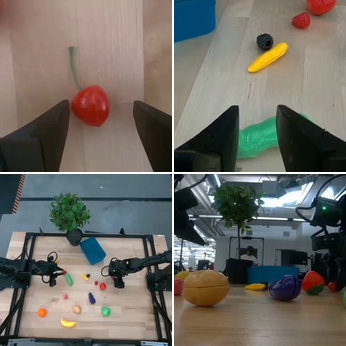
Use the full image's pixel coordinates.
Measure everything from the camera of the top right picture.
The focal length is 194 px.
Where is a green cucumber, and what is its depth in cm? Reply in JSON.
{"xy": [260, 139], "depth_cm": 18.5}
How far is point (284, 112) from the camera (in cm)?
9.4
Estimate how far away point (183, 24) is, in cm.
28.1
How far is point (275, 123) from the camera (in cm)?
19.3
